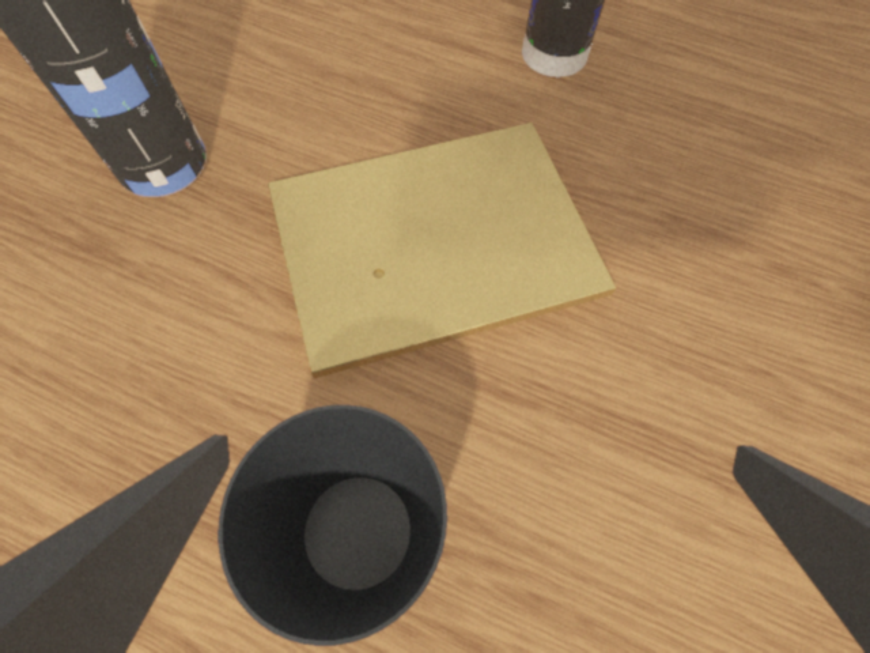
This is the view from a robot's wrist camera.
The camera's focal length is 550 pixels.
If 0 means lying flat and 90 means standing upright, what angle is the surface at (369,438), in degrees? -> 80
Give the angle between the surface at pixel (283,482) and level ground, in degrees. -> 78
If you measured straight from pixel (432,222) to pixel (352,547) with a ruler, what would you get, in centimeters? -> 17.2
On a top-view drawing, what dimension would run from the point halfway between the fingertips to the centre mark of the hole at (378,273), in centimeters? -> 13.0
